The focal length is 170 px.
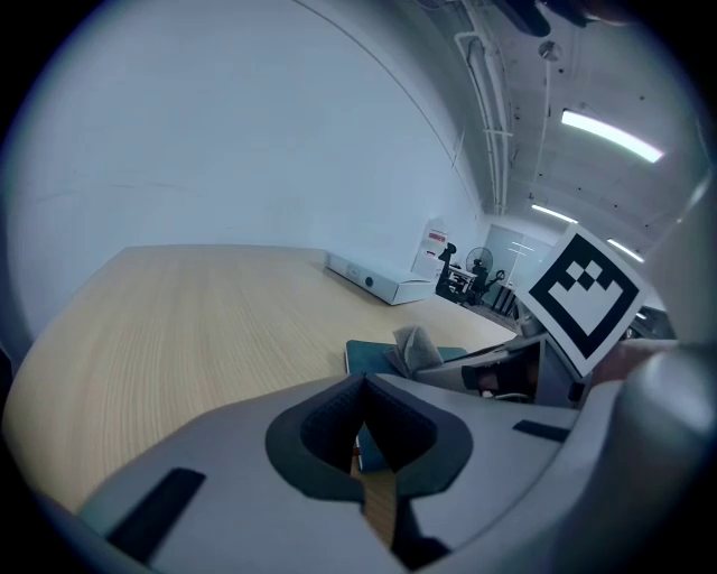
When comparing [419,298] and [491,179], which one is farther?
[491,179]

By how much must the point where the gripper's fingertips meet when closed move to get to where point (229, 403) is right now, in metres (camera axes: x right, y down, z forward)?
(-0.126, 0.047, 0.001)

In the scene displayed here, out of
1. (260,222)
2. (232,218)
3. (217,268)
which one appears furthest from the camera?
(260,222)

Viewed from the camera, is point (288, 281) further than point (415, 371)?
Yes

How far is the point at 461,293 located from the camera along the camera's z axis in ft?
8.199

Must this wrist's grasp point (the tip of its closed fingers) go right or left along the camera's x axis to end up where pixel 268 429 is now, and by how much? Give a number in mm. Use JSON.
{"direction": "left", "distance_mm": 43}

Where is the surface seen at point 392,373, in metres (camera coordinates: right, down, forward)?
(0.035, 0.097, 0.183)

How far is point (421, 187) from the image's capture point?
4.930 feet

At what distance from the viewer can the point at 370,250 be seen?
1348 millimetres

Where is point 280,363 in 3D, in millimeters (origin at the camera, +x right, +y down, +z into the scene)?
(-93, 85, 175)

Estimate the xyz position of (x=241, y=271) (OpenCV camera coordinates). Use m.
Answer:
(-0.308, -0.047, 0.379)

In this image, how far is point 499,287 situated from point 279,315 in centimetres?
522.6

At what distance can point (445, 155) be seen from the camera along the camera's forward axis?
5.157 feet

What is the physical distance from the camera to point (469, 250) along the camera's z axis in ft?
12.385

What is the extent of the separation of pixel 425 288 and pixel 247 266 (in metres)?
0.541

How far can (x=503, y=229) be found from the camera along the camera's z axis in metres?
3.829

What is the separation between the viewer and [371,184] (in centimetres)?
107.9

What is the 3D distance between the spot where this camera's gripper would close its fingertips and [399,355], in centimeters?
7.1

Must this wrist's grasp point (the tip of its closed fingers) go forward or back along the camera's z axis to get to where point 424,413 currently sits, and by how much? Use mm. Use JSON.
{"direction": "back", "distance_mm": 49}

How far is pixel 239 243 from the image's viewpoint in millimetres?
665

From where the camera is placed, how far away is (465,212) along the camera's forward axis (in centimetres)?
265.4

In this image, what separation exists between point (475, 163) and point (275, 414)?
3.793 meters

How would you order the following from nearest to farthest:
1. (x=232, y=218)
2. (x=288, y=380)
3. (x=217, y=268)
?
(x=288, y=380) < (x=217, y=268) < (x=232, y=218)

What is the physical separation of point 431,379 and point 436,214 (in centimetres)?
223.1

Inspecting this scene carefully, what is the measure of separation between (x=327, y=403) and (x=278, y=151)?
37.62 inches

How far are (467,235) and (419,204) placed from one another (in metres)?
2.365

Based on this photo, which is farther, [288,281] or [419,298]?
[419,298]
